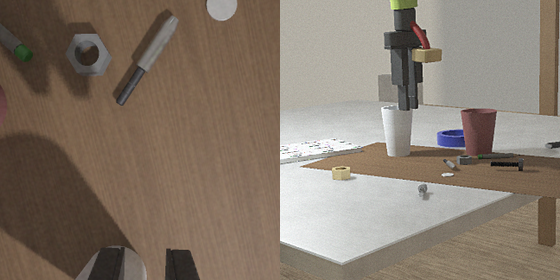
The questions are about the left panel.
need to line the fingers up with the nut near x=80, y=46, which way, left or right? left
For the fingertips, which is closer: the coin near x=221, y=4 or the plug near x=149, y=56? the plug
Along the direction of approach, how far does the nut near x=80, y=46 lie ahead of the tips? roughly 0.095 m
